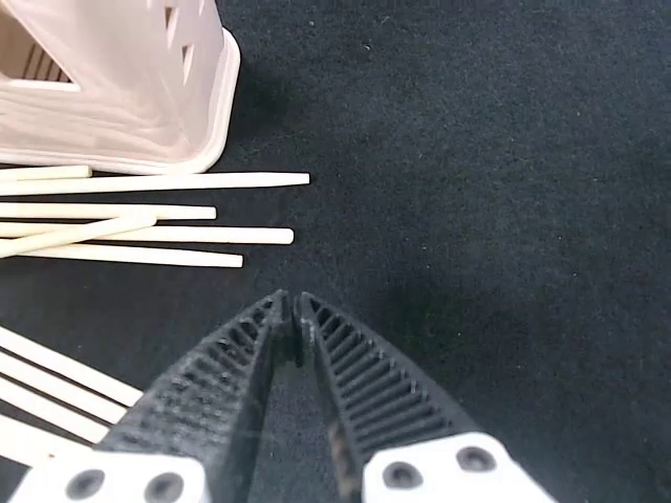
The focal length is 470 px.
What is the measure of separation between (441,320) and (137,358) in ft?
0.36

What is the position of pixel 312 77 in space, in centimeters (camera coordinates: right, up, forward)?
(-0.7, 7.1, 20.1)

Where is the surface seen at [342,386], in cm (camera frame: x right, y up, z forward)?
(0.3, -2.9, 9.9)

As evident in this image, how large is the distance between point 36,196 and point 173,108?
8.0cm

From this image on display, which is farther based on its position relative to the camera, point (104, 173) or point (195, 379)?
point (104, 173)

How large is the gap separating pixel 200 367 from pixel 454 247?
4.33 inches

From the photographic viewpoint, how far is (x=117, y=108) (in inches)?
5.74

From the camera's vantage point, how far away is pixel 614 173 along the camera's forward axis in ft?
0.60

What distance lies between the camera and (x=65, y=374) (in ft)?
0.56

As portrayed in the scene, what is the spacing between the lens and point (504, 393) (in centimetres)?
16.3

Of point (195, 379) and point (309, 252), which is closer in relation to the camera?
point (195, 379)

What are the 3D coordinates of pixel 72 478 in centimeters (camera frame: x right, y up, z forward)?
(-3.9, -3.5, 7.2)

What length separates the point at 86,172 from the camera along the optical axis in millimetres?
189

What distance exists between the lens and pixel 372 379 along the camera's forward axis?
99 millimetres

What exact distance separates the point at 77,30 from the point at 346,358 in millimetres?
99

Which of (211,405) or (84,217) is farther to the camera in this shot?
(84,217)

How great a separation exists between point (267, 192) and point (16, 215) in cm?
10.0

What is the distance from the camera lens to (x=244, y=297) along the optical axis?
0.18 meters

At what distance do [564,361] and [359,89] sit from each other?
130mm

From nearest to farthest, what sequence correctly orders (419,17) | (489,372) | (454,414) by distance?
(454,414) < (489,372) < (419,17)

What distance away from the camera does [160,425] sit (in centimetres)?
8.6

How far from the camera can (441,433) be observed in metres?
0.09

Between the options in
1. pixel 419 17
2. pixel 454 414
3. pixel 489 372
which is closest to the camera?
pixel 454 414
